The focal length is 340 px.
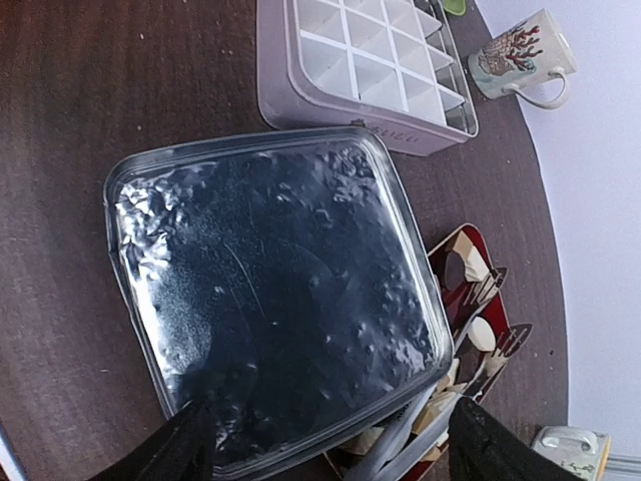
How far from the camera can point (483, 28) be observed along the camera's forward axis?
48.1 cm

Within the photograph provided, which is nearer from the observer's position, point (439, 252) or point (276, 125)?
point (276, 125)

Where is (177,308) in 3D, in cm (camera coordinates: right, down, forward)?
(-6.6, 3.1, 14.1)

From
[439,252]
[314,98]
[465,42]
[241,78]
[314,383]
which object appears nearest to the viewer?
[314,383]

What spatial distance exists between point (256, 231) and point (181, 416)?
0.335 feet

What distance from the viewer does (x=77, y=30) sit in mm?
150

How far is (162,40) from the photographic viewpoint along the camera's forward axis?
0.183 meters

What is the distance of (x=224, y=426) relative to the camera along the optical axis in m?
0.138

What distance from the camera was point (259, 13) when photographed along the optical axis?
0.222m

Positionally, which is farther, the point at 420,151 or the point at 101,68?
the point at 420,151

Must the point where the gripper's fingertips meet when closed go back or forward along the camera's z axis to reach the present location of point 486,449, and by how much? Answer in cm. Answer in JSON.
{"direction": "back", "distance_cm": 2.7}

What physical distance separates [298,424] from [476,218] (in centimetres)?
28.6

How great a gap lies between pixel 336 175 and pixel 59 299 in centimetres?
17.1

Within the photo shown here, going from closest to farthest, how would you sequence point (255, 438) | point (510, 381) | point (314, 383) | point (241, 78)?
1. point (255, 438)
2. point (314, 383)
3. point (241, 78)
4. point (510, 381)

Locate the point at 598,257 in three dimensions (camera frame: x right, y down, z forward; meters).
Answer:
(0.476, 0.033, 0.459)

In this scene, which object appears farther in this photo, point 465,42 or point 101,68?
point 465,42

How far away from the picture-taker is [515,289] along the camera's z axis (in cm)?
38.3

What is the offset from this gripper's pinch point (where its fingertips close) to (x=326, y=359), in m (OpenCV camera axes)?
(-0.001, 0.008, 0.076)

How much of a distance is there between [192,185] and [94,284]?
0.250 feet

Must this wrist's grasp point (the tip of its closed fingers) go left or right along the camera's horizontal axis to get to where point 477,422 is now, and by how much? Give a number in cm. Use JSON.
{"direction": "right", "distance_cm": 3.8}

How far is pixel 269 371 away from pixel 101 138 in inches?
6.19

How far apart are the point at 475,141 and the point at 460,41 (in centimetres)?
17.3

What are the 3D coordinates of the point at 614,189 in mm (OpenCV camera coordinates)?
(478, -80, 416)

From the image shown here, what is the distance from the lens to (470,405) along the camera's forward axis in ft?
0.267

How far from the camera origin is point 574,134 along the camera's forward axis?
1.483 feet

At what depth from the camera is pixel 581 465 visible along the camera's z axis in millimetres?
309

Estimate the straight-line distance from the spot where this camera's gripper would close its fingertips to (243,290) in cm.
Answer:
8.2
